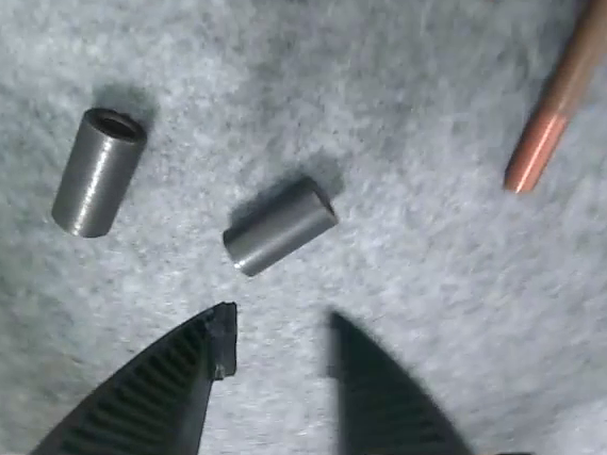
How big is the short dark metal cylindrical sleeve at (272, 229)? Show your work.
Physical size ≈ 3.8 cm
Endpoints: (230, 256), (326, 196)
Size in the image = √((326 − 230)² + (256 − 196)²) = 113 px
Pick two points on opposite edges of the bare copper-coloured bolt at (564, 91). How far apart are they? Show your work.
Physical size ≈ 1.1 cm
Endpoints: (546, 82), (580, 99)
Size in the image = √((580 − 546)² + (99 − 82)²) = 38 px
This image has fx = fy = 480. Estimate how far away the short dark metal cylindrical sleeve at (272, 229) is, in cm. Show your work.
Depth = focal length × physical size ÷ size in the image = 480 × 3.8 ÷ 113 = 16.1 cm
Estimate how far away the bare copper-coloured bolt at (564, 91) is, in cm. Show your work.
Depth = focal length × physical size ÷ size in the image = 480 × 1.1 ÷ 38 = 13.9 cm
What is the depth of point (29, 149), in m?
0.144
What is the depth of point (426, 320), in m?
0.192
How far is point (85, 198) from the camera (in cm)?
14.0
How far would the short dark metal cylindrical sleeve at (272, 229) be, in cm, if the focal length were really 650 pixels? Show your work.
Depth = focal length × physical size ÷ size in the image = 650 × 3.8 ÷ 113 = 21.9 cm
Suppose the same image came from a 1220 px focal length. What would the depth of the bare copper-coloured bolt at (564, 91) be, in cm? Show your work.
Depth = focal length × physical size ÷ size in the image = 1220 × 1.1 ÷ 38 = 35.3 cm
